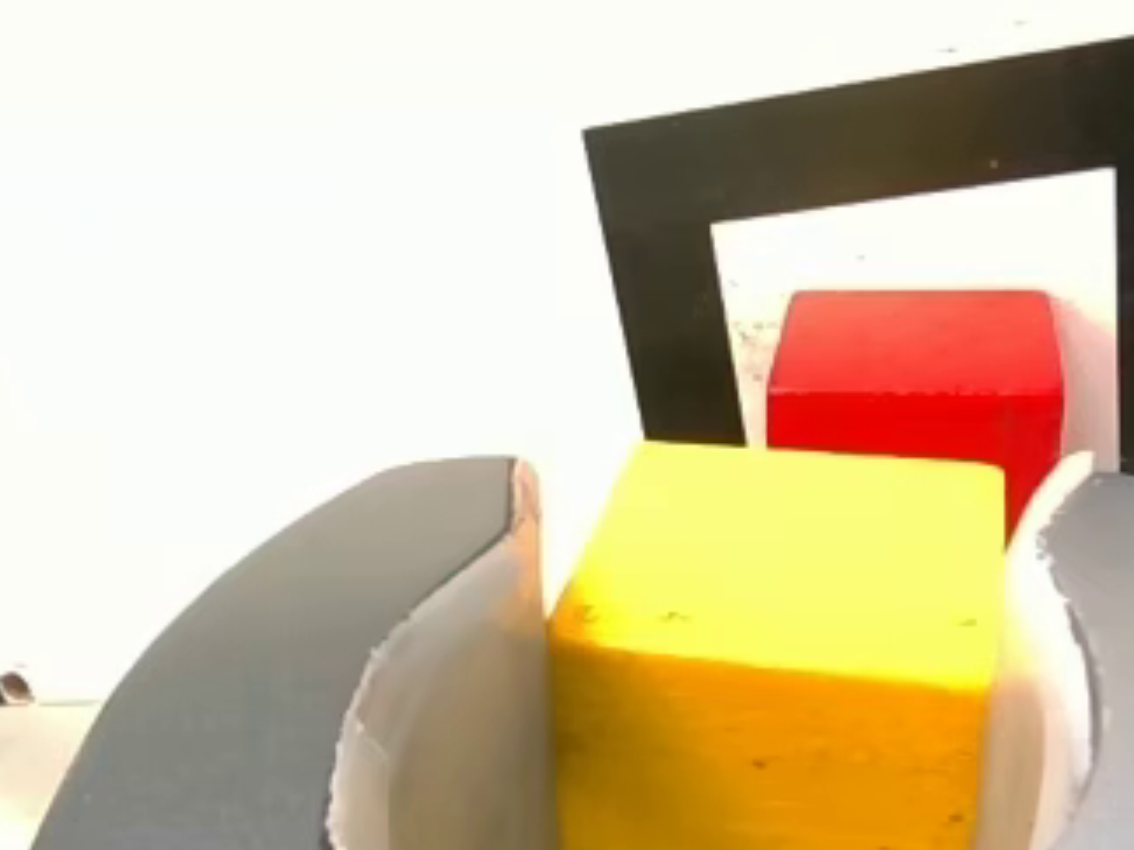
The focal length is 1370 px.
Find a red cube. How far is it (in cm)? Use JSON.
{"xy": [911, 372], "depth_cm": 19.2}
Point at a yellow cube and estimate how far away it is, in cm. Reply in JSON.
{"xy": [831, 676], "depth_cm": 10.8}
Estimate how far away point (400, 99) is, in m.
0.224
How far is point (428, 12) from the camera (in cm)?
21.5
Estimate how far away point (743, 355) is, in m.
0.233
